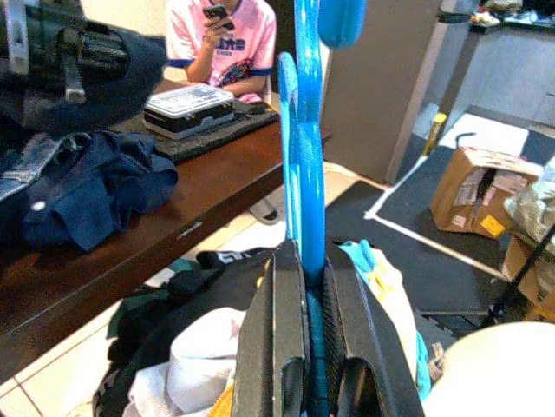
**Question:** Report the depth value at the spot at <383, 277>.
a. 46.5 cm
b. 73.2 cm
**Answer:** a. 46.5 cm

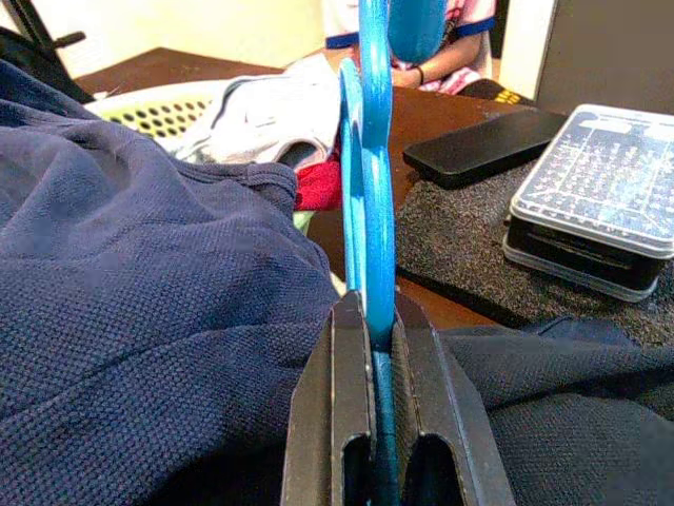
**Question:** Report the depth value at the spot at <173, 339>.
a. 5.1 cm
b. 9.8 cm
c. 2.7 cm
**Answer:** b. 9.8 cm

